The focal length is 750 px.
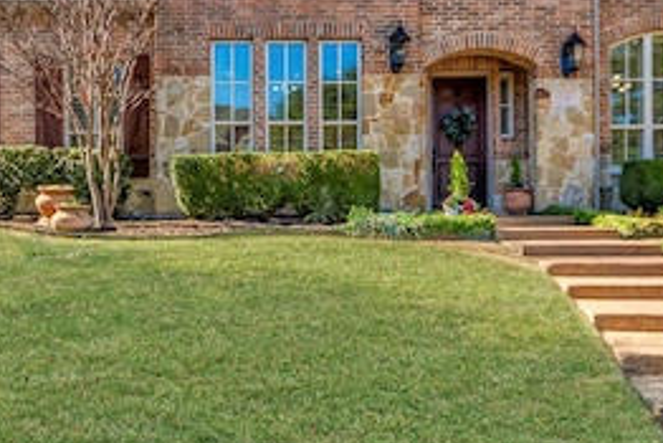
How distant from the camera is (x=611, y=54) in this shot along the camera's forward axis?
1335 centimetres

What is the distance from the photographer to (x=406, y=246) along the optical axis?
925 cm

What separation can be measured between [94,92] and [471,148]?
258 inches

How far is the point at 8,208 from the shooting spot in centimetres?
1217

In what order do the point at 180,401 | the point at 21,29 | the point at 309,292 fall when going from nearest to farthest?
the point at 180,401
the point at 309,292
the point at 21,29

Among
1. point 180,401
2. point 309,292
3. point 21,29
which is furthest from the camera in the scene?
point 21,29

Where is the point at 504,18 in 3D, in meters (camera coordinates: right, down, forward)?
(2.85, -3.37, 12.77)

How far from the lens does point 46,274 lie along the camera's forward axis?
7.31 meters

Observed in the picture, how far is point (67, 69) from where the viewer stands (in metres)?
10.8

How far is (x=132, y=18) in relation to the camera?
1224 centimetres

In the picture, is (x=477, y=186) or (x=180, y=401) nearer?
(x=180, y=401)

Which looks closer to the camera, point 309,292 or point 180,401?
point 180,401

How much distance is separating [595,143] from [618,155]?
0.64 m

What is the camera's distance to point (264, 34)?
12.3 m

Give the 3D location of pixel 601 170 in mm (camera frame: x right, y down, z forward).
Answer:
(4563, -863, 13201)

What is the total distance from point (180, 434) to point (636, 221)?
27.2 feet

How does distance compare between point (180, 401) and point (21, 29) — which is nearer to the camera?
point (180, 401)

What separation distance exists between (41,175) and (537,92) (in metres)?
8.38

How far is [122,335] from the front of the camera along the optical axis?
569 centimetres

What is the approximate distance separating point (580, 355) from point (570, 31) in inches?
335

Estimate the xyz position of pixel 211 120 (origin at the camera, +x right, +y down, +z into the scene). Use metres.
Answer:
(-2.01, -1.67, 12.27)

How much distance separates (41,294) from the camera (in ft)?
21.7

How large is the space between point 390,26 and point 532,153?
325 centimetres
